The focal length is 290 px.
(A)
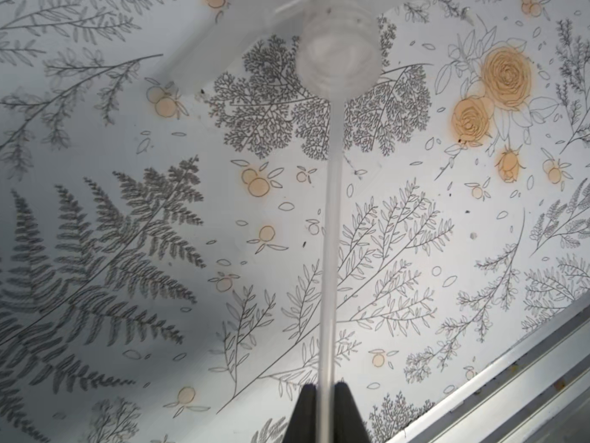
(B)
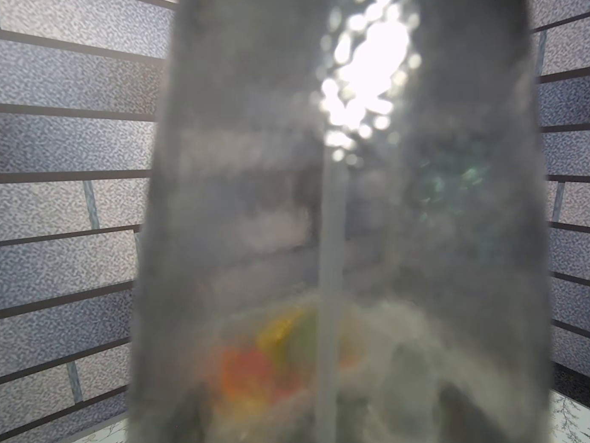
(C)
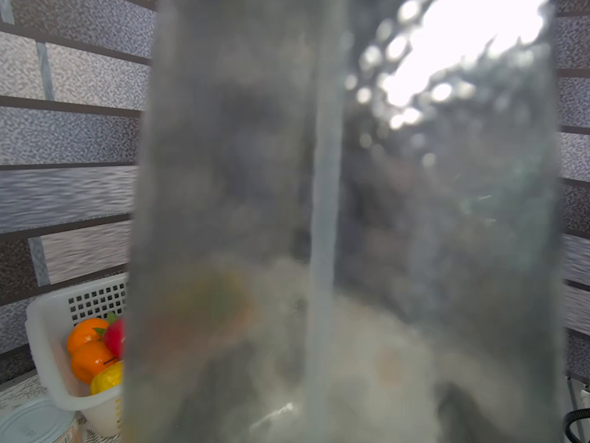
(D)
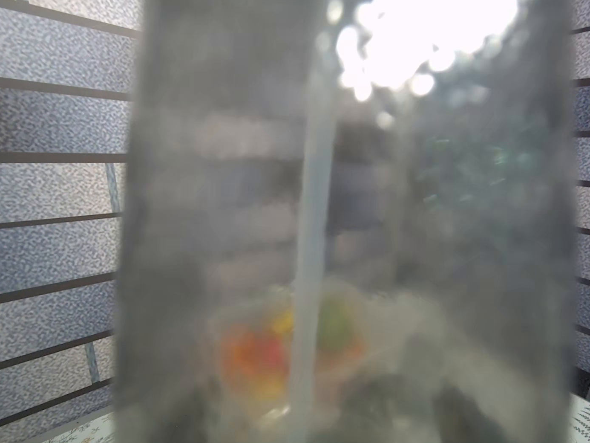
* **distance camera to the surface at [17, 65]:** 40.4 cm
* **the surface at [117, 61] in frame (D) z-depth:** 46.1 cm
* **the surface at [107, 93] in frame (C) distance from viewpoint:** 52.2 cm
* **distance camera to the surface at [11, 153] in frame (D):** 41.4 cm
